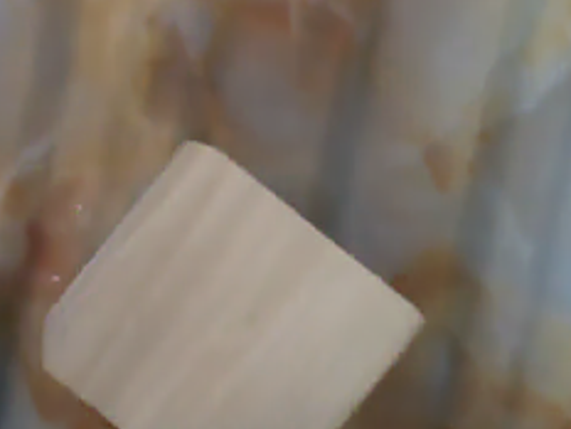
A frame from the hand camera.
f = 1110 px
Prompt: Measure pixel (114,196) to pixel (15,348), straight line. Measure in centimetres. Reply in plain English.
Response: 4.9 cm

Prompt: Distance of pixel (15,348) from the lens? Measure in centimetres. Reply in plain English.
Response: The depth is 29.6 cm.

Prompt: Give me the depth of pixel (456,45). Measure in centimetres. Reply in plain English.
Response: Roughly 30.2 cm.

